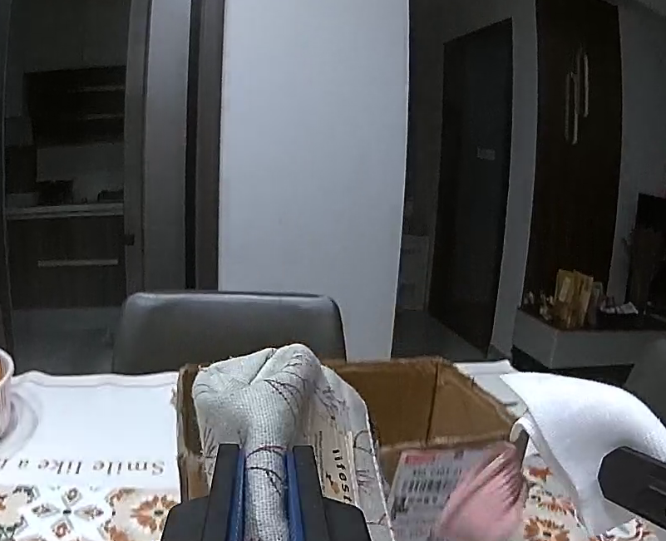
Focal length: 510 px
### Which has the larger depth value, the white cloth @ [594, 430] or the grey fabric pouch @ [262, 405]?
The white cloth

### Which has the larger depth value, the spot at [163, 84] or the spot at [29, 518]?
The spot at [163, 84]

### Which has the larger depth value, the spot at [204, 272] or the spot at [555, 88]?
The spot at [555, 88]

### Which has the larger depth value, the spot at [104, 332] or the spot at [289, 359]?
The spot at [104, 332]

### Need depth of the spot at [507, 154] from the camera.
9.5 feet

